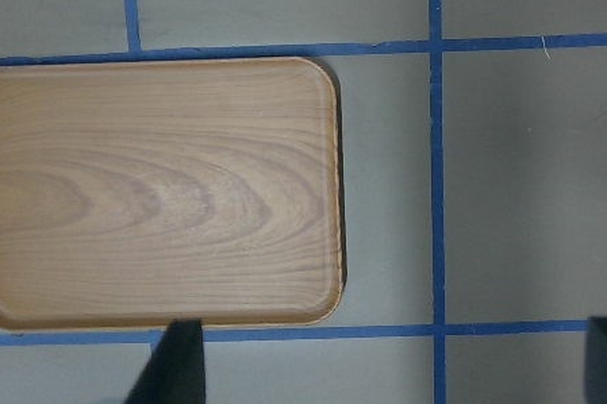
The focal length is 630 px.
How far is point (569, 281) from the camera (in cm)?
52.5
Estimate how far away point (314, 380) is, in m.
0.538
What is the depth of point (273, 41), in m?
0.504
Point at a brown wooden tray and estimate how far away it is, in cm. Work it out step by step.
Pixel: (143, 193)
Opposite edges: (145, 62), (153, 324)
Size in pixels = √((153 − 145)² + (324 − 62)²) = 262 px
Real size ≈ 22.2 cm
Depth = focal length × real size ÷ size in pixels = 630 × 22.2 ÷ 262 = 53.4 cm
